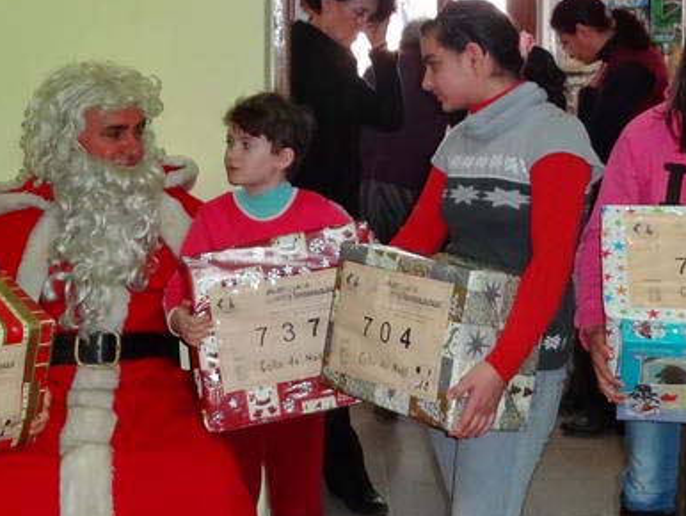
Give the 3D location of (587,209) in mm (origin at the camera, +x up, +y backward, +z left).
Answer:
(95, -2630, -475)

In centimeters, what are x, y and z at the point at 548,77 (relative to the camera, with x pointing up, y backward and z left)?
(62, -462, -70)

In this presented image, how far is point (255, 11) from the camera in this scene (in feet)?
10.5

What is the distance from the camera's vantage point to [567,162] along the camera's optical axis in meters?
2.32

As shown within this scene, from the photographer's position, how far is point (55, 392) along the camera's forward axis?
2.74 meters

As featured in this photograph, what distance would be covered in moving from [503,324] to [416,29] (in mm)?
3025

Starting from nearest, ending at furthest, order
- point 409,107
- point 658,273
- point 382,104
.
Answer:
point 658,273 < point 382,104 < point 409,107

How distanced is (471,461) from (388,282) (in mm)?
355

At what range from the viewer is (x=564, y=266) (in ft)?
7.53

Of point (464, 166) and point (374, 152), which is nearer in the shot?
point (464, 166)

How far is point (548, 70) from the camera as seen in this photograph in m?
4.65

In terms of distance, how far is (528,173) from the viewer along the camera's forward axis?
2.35 meters

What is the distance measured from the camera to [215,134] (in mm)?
3220

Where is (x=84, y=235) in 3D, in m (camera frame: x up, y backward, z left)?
(0.05, -2.79, 0.54)

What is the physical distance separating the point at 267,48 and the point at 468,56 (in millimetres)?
897

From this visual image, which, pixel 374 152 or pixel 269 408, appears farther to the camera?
pixel 374 152

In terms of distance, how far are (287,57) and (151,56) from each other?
32 centimetres

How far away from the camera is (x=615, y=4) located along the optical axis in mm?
6760

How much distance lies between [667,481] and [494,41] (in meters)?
0.91

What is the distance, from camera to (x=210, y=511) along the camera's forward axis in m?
2.54

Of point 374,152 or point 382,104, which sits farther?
point 374,152

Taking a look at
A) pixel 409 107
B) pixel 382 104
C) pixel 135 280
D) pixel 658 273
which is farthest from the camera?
pixel 409 107

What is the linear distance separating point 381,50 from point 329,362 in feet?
5.51
